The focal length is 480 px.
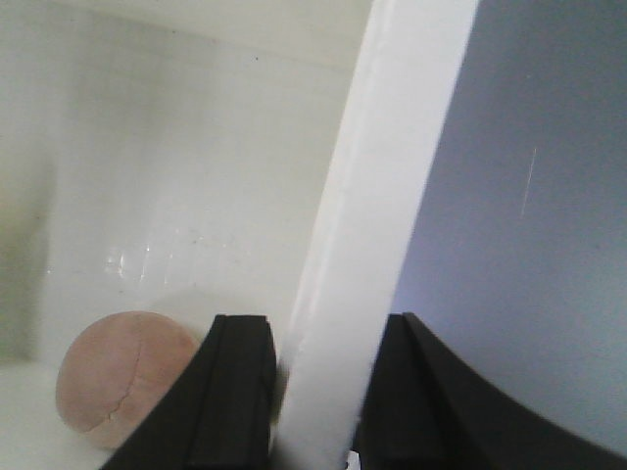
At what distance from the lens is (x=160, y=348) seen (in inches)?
10.58

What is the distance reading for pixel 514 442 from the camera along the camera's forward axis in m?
0.07

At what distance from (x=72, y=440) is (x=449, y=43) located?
0.28 metres

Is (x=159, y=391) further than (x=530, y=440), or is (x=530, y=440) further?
(x=159, y=391)

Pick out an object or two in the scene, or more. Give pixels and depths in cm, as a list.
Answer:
- pinkish ball [122, 376]: 25.3 cm

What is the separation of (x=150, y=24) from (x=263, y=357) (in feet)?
1.00

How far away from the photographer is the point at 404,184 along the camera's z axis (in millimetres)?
86

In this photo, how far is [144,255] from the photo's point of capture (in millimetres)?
330

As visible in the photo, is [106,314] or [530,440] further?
[106,314]

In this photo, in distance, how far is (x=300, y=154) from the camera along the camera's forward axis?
32.6 cm

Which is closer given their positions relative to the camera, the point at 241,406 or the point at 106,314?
the point at 241,406

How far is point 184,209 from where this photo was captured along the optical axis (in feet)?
1.08

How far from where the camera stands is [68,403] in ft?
0.83

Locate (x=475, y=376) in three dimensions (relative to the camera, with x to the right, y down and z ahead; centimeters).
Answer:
(2.9, 2.8, 8.7)

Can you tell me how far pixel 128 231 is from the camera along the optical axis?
0.33 meters

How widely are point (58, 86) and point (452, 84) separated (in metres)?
0.34

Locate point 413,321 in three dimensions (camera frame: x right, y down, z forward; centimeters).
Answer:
(2.2, 2.3, 10.8)
